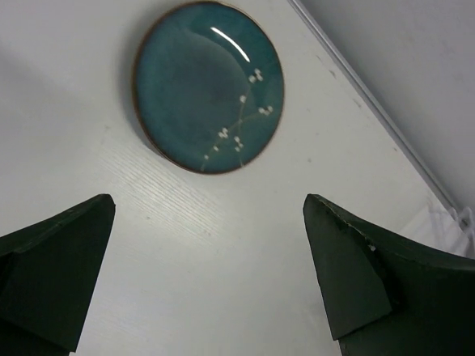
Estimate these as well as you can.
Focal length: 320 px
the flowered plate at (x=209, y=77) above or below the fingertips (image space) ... above
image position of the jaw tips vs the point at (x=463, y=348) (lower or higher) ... higher
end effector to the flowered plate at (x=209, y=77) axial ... 263 millimeters
